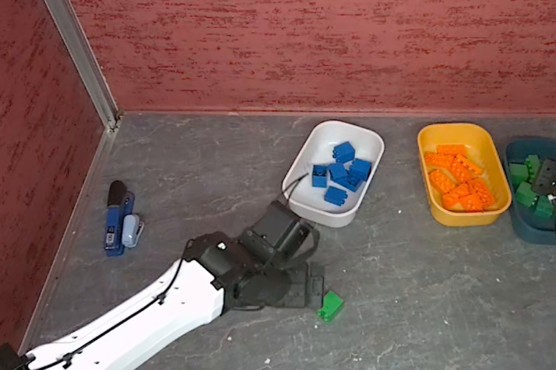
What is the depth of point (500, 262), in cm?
99.4
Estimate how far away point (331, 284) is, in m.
0.95
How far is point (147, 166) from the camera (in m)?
1.14
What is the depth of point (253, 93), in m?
1.23
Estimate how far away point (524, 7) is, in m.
1.04
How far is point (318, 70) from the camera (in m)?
1.17
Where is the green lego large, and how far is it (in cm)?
(329, 304), 90.4 cm
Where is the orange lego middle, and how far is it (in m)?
(461, 200), 1.079 m
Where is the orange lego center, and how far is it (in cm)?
(438, 176), 109.8 cm
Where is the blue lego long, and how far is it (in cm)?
(344, 150), 114.2 cm
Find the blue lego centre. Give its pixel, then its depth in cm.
(359, 170), 109.7 cm
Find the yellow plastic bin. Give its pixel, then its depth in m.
(478, 139), 1.137 m
